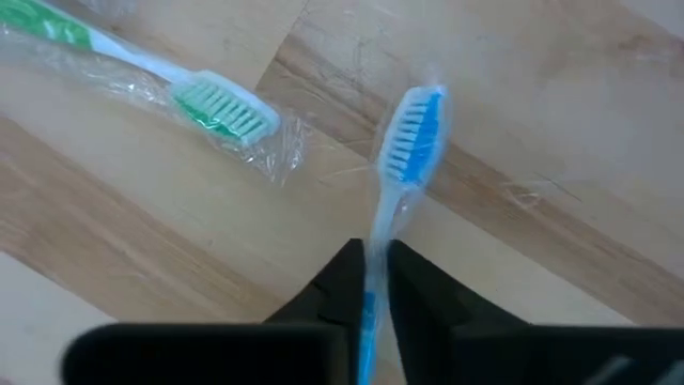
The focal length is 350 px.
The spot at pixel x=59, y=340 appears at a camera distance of 11.4 cm.
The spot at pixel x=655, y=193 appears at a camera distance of 11.0 cm.
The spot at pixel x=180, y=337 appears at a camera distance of 3.5 cm.
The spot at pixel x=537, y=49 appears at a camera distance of 11.0 cm.
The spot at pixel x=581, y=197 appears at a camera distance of 11.0 cm.
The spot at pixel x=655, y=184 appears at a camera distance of 11.0 cm.
